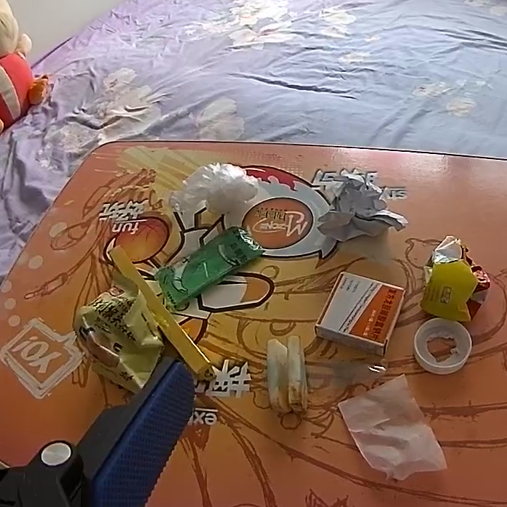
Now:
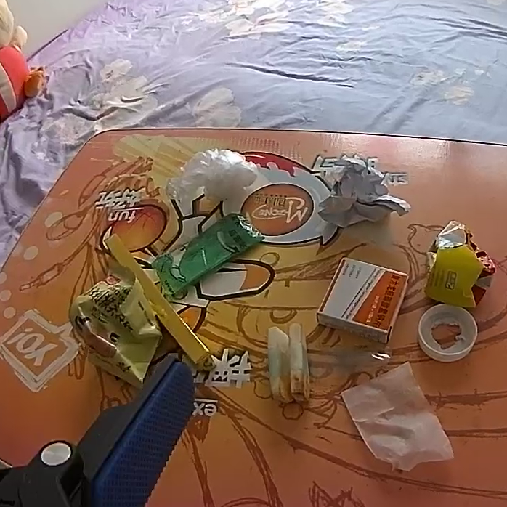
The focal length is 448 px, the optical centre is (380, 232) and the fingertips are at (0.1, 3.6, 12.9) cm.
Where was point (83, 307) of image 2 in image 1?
[87, 318]
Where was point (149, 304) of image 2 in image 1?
[152, 315]
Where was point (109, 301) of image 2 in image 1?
[112, 312]
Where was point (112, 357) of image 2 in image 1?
[115, 367]
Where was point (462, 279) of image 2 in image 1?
[457, 293]
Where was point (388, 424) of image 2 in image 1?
[383, 435]
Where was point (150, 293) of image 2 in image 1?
[153, 304]
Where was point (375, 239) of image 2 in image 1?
[373, 253]
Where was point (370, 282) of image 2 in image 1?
[367, 296]
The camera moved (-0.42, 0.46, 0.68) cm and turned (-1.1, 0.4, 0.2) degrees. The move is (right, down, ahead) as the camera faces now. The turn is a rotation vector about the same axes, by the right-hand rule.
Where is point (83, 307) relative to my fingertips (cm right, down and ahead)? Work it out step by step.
Match in image 1: (87, 318)
Lens distortion: too large to triangulate
Depth ≈ 25.8 cm
Right of the camera ≈ -20.7 cm
Down from the camera ≈ 5.2 cm
Offset = (right, down, depth) - fingertips = (-20.7, 5.2, 25.8) - (0.1, 3.6, 12.9) = (-20.8, 1.6, 12.9) cm
Between the fingers? no
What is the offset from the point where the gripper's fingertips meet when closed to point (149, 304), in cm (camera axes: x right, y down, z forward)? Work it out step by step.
Match in image 1: (152, 315)
Lens distortion: too large to triangulate
Depth ≈ 28.6 cm
Right of the camera ≈ -16.5 cm
Down from the camera ≈ 5.1 cm
Offset = (right, down, depth) - fingertips = (-16.5, 5.1, 28.6) - (0.1, 3.6, 12.9) = (-16.6, 1.5, 15.7) cm
Between the fingers? no
